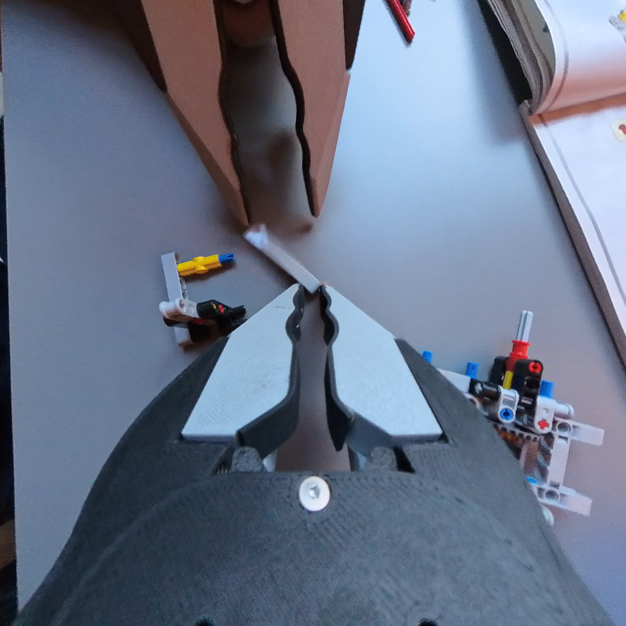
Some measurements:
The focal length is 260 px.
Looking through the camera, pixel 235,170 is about 12.6 cm away.
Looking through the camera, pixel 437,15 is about 17.6 cm away.
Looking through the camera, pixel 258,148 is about 16.7 cm away.
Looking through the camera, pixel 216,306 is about 13.1 cm away.
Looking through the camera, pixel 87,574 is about 4.3 cm away.
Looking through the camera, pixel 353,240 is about 15.9 cm away.
